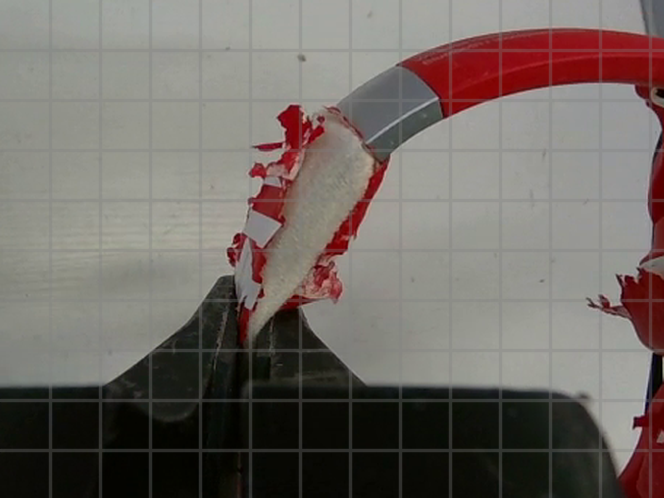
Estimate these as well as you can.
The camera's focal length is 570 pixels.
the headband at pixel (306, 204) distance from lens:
99 millimetres
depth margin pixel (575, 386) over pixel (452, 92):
397 millimetres
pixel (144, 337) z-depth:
338 millimetres
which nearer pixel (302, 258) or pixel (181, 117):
pixel (302, 258)
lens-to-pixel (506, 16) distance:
502 millimetres
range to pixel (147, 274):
342 millimetres
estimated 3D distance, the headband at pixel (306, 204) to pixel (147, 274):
266 millimetres
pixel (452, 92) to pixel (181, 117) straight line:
294 millimetres
